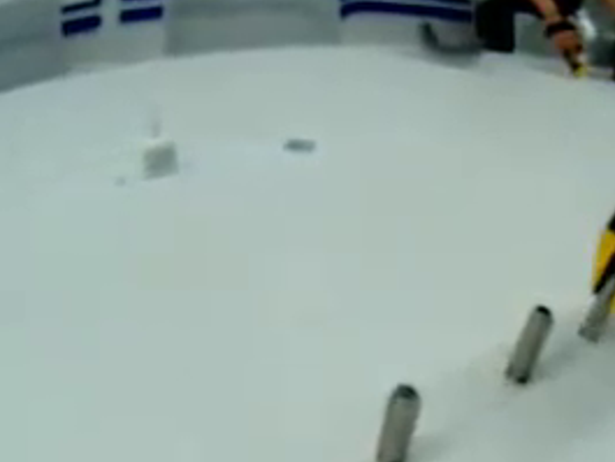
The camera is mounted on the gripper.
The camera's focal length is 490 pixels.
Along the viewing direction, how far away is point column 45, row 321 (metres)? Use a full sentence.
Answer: The distance from the camera to point column 45, row 321 is 0.33 m.
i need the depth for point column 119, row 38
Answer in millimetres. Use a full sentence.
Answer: The range from the camera to point column 119, row 38 is 1930 mm.
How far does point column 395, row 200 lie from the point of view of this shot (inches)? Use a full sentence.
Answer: Point column 395, row 200 lies at roughly 19 in from the camera.
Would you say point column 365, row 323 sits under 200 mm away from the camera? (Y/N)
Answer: N
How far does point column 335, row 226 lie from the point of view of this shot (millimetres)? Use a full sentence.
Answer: Relative to the camera, point column 335, row 226 sits at a depth of 436 mm.
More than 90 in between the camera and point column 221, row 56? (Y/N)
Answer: N
